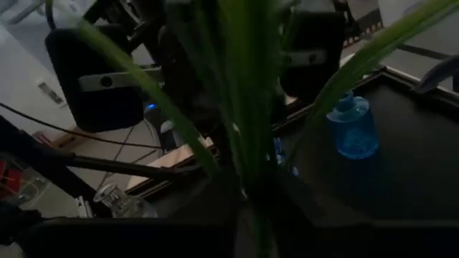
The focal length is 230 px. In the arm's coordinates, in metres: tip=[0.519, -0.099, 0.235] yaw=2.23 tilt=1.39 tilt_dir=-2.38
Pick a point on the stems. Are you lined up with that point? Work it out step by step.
Stems: at (247, 165)
Where the gripper would land if lowered vertically: (253, 169)
Gap right in the picture ≈ 0.002 m
Gap up in the picture ≈ -0.010 m
Picture right, in the arm's axes = (cos(yaw), sin(yaw)) = (cos(2.23), sin(2.23)) = (-0.612, 0.790)
Picture up, in the arm's axes = (-sin(yaw), cos(yaw)) = (-0.790, -0.612)
Move = gap right × picture right + gap up × picture up = 0.002 × (-0.612, 0.790) + (-0.010) × (-0.790, -0.612) = (0.007, 0.008) m
Goal = tip + move = (0.519, -0.099) + (0.007, 0.008) = (0.526, -0.091) m
Distance to move = √(0.007² + 0.008²) = 0.011 m
Lined up (within 0.02 m)? 0.011 < 0.02, so yes
